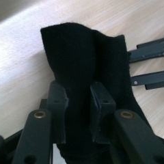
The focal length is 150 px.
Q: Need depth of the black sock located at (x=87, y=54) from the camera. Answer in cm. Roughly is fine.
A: 9 centimetres
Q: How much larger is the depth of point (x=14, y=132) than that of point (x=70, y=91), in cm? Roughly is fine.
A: 2 centimetres
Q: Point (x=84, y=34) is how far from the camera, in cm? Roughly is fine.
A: 8 centimetres
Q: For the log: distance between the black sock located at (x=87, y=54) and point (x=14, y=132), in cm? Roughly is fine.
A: 8 centimetres
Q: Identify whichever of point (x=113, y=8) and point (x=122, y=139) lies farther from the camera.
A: point (x=113, y=8)
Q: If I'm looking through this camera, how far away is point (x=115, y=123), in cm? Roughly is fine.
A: 7 centimetres
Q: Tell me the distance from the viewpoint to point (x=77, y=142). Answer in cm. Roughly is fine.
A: 9 centimetres
